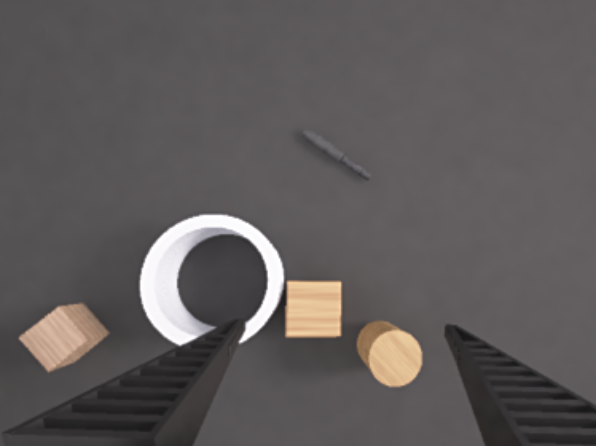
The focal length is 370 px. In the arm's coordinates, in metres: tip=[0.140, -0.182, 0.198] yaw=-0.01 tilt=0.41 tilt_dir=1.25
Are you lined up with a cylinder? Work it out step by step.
Cylinder: at (389, 352)
Spot straight below the gripper: (325, 304)
Offset right in the image ≈ 0.045 m
Offset up in the image ≈ -0.032 m
Image right, in the arm's axes = (cos(yaw), sin(yaw)) = (cos(-0.01), sin(-0.01)) = (1.000, -0.010)
Image up, in the arm's axes = (-sin(yaw), cos(yaw)) = (0.010, 1.000)
Move = offset right · image right + offset up · image up = 0.045 · (1.000, -0.010) + (-0.032) · (0.010, 1.000) = (0.045, -0.032) m
Goal = tip + move = (0.140, -0.182) + (0.045, -0.032) = (0.185, -0.214) m
Length of the move = √(0.045² + (-0.032)²) = 0.055 m
Lined up (within 0.02 m)? 0.055 ≥ 0.02, so no
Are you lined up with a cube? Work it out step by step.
Cube: at (313, 308)
Spot straight below the gripper: (325, 304)
Offset right in the image ≈ -0.009 m
Offset up in the image ≈ -0.003 m
Image right, in the arm's axes = (cos(yaw), sin(yaw)) = (cos(-0.01), sin(-0.01)) = (1.000, -0.010)
Image up, in the arm's axes = (-sin(yaw), cos(yaw)) = (0.010, 1.000)
Move = offset right · image right + offset up · image up = -0.009 · (1.000, -0.010) + (-0.003) · (0.010, 1.000) = (-0.009, -0.003) m
Goal = tip + move = (0.140, -0.182) + (-0.009, -0.003) = (0.131, -0.185) m
Length of the move = √((-0.009)² + (-0.003)²) = 0.009 m
Lined up (within 0.02 m)? 0.009 < 0.02, so yes
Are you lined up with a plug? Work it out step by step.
Plug: at (333, 152)
Spot straight below the gripper: (325, 304)
Offset right in the image ≈ 0.005 m
Offset up in the image ≈ 0.125 m
Image right, in the arm's axes = (cos(yaw), sin(yaw)) = (cos(-0.01), sin(-0.01)) = (1.000, -0.010)
Image up, in the arm's axes = (-sin(yaw), cos(yaw)) = (0.010, 1.000)
Move = offset right · image right + offset up · image up = 0.005 · (1.000, -0.010) + 0.125 · (0.010, 1.000) = (0.006, 0.125) m
Goal = tip + move = (0.140, -0.182) + (0.006, 0.125) = (0.146, -0.057) m
Length of the move = √(0.006² + 0.125²) = 0.125 m
Lined up (within 0.02 m)? 0.125 ≥ 0.02, so no
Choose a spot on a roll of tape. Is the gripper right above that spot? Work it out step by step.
Roll of tape: at (168, 268)
Spot straight below the gripper: (325, 304)
Offset right in the image ≈ -0.116 m
Offset up in the image ≈ 0.022 m
Image right, in the arm's axes = (cos(yaw), sin(yaw)) = (cos(-0.01), sin(-0.01)) = (1.000, -0.010)
Image up, in the arm's axes = (-sin(yaw), cos(yaw)) = (0.010, 1.000)
Move = offset right · image right + offset up · image up = -0.116 · (1.000, -0.010) + 0.022 · (0.010, 1.000) = (-0.116, 0.023) m
Goal = tip + move = (0.140, -0.182) + (-0.116, 0.023) = (0.024, -0.159) m
Length of the move = √((-0.116)² + 0.023²) = 0.118 m
Lined up (within 0.02 m)? 0.118 ≥ 0.02, so no
